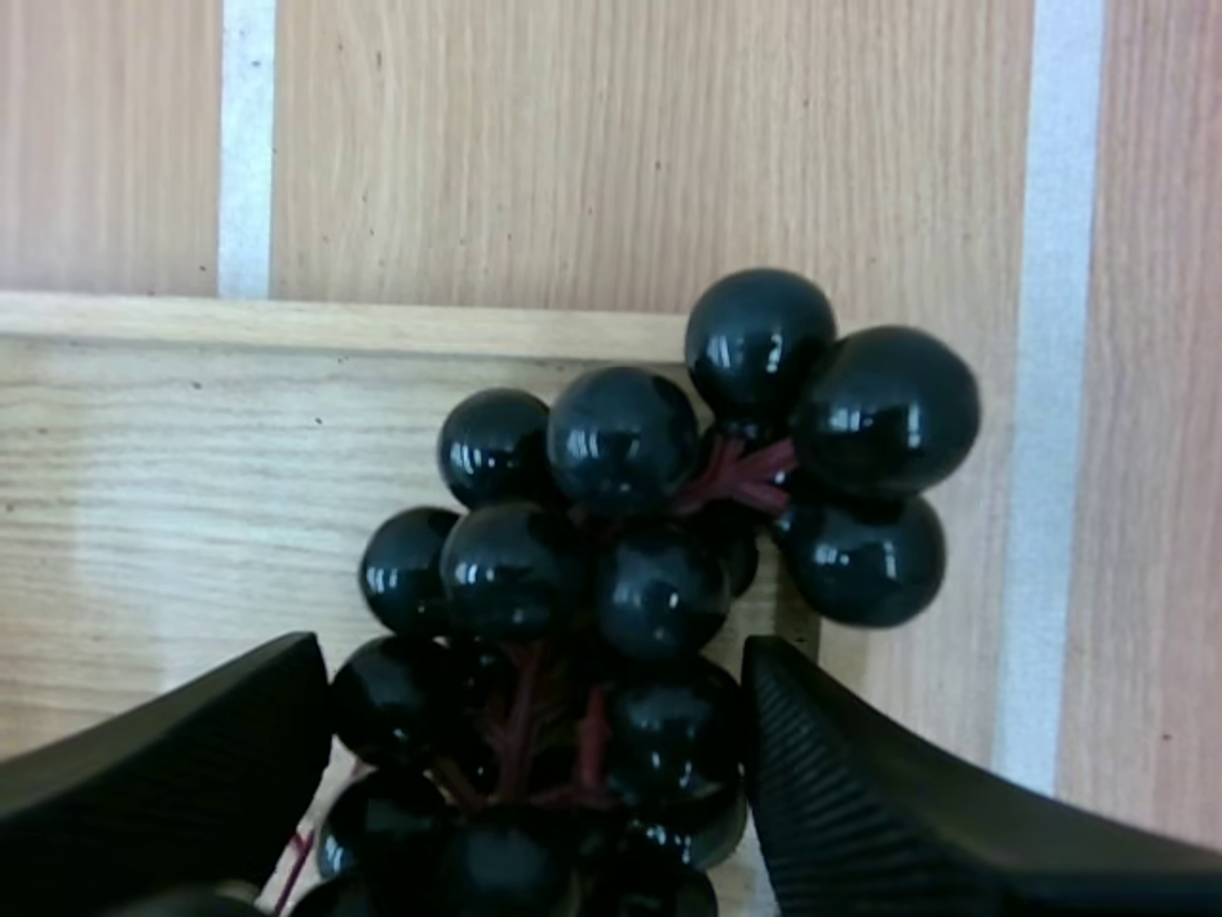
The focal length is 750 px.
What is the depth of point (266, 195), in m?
0.157
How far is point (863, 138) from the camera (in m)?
0.139
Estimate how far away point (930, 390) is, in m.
0.084
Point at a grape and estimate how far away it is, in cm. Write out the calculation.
Pixel: (640, 554)
Edges: (598, 593), (730, 593)
Apparent size = 730 - 598 = 132 px
True size ≈ 1.8 cm
Distance = focal length * true size / apparent size = 750 * 1.8 / 132 = 10.2 cm
